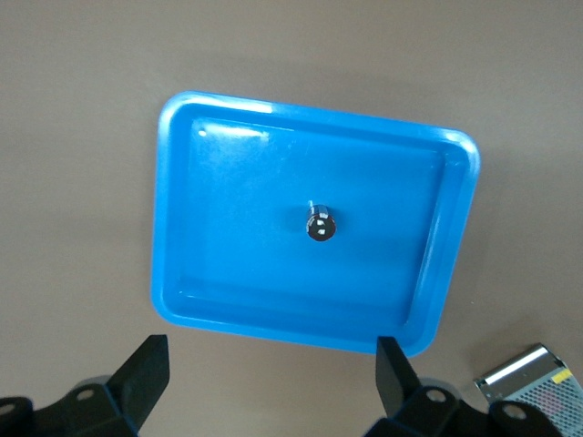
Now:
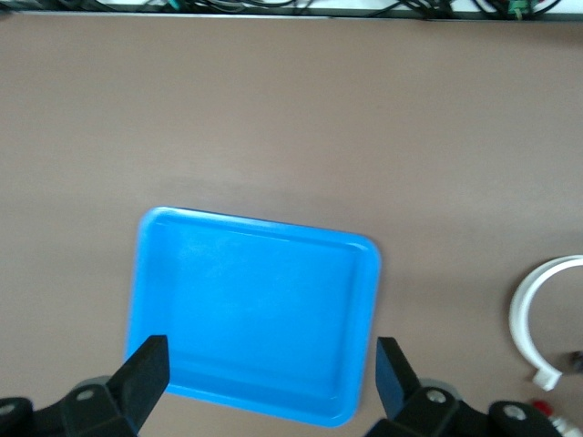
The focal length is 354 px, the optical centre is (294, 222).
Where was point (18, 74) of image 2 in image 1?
out of view
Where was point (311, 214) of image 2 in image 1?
[387, 103]
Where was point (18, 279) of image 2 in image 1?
out of view
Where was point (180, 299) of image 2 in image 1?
[215, 218]
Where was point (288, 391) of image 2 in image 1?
[351, 320]
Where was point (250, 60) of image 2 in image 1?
out of view
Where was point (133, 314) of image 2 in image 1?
[155, 240]
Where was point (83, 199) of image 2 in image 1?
[65, 86]
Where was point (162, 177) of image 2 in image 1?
[180, 51]
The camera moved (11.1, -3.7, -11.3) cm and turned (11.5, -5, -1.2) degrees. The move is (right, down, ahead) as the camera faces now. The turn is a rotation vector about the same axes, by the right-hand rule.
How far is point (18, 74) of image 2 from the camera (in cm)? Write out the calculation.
Same point in image 1: out of view, so can't triangulate
Depth by eye ≈ 53.6 cm
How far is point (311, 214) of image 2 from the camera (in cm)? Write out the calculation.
Same point in image 1: (387, 103)
Lens distortion: small
Without the rotation = (387, 103) rotated by (-11.5, 5, 1.2) degrees = (418, 178)
Shift in x = 418 - 311 = 107 px
Pixels from centre = 418 - 294 = 124 px
Depth = (focal length · move right - pixels from centre · move ahead) / shift = (354 · 11.1 - 124 · (-11.3)) / 107 = (3929.4 - (-1401.2)) / 107 = 5330.6 / 107 = 49.8 cm
